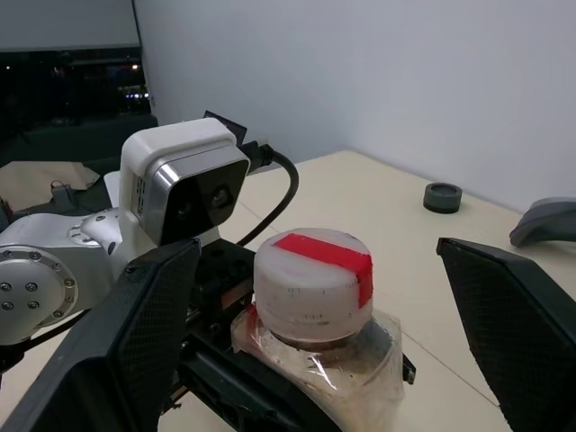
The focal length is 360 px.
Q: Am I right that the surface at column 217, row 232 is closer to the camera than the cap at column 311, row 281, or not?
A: Nope.
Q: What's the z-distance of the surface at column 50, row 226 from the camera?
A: 213 mm.
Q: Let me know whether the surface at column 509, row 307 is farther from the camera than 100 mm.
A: Nope.
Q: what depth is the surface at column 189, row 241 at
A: 94 mm.
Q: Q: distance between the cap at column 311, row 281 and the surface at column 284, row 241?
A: 27 mm.
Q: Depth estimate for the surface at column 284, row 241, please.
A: 119 mm.
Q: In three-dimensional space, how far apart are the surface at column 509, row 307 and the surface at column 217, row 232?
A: 138 mm.
